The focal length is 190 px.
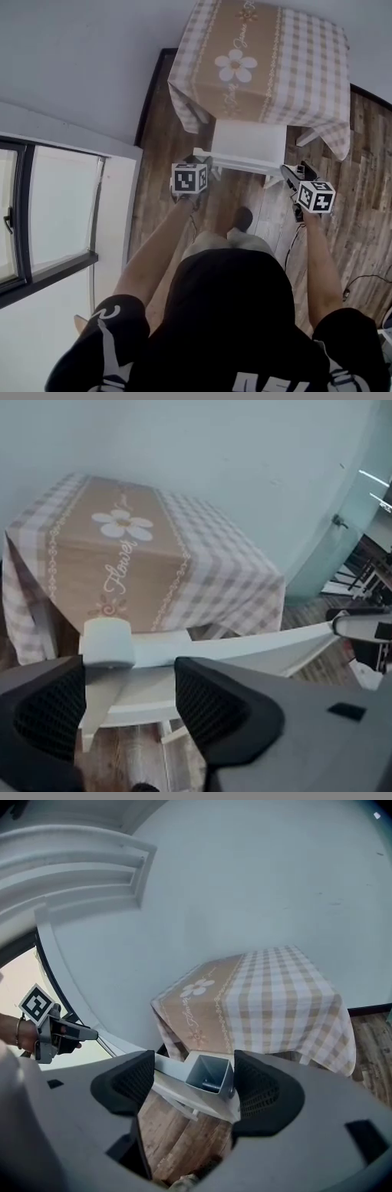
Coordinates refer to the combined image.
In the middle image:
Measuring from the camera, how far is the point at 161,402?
1.944 ft

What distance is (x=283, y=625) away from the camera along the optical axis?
189.1cm

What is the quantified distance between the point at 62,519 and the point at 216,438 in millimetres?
910

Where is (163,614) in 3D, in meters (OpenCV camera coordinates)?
(-0.097, 0.059, 0.577)

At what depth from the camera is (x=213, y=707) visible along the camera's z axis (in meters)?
0.076

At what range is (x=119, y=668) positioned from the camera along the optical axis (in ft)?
0.301

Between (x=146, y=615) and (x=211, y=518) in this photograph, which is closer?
(x=146, y=615)

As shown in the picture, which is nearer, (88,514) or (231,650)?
(231,650)

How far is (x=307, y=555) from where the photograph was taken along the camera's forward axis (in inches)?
67.36

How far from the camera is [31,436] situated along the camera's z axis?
0.441 meters

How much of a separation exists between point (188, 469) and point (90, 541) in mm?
795

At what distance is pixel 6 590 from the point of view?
311mm

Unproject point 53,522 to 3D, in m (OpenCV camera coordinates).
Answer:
(-0.321, -0.170, 0.323)

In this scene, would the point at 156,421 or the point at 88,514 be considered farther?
the point at 156,421

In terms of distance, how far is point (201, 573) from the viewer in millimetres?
502

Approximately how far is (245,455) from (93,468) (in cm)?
85.0

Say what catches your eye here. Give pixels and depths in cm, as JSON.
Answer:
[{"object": "corner post", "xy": [105, 644], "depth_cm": 8.9}]

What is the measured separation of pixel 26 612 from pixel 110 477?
762mm
